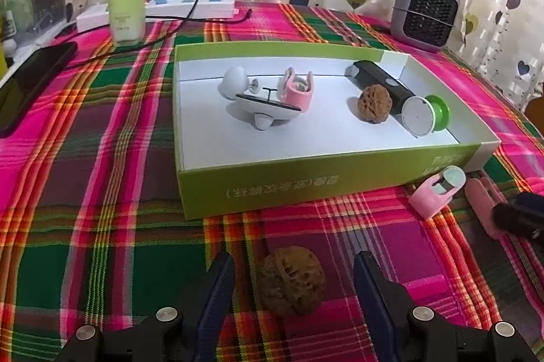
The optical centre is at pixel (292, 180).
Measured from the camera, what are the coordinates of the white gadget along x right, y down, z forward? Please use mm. (-29, -54, 178)
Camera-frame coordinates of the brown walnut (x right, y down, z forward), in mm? (-1, 37, 107)
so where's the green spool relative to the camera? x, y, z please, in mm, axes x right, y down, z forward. (108, -58, 209)
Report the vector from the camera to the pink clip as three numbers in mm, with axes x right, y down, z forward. (2, -69, 205)
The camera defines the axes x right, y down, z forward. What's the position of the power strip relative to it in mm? (-113, -257, 349)
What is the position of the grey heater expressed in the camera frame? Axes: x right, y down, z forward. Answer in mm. (220, -292, 380)
